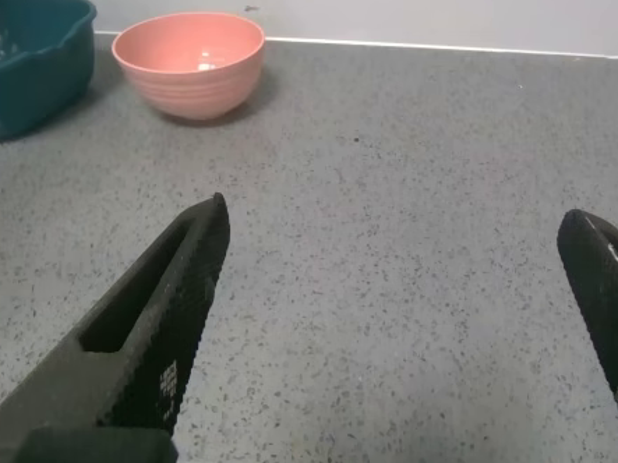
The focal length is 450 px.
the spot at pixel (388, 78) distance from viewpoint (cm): 55.3
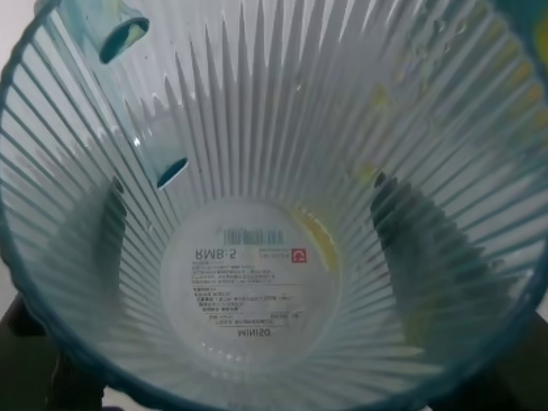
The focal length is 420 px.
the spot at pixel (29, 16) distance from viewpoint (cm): 30.3
